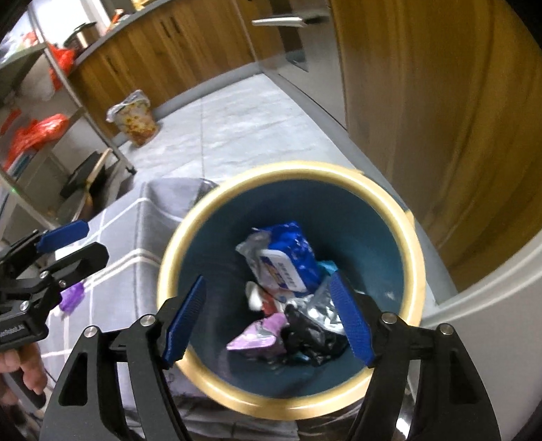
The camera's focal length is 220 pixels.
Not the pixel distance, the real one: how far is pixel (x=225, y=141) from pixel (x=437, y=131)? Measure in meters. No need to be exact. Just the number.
0.76
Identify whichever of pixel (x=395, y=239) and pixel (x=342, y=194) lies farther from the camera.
pixel (x=342, y=194)
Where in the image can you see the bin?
(x=169, y=263)
